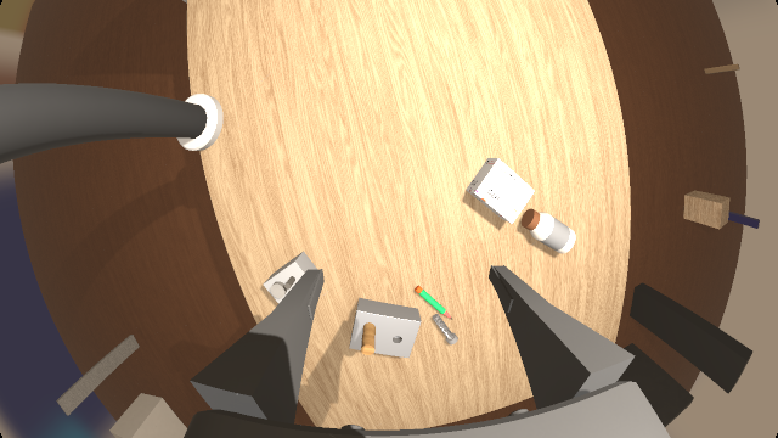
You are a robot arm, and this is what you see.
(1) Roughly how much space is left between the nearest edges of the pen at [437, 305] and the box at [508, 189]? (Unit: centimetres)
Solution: 15cm.
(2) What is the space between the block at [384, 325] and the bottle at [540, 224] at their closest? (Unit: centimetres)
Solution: 20cm.
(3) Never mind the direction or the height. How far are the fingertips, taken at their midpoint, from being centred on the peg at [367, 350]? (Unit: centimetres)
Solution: 19cm.
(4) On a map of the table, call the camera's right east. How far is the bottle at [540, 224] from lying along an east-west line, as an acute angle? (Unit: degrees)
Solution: 26 degrees.
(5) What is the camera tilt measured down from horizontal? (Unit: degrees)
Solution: 78 degrees.
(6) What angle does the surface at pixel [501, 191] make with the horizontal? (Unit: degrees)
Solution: 0 degrees.
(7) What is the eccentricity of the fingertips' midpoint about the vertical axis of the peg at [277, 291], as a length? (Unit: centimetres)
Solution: 20cm.
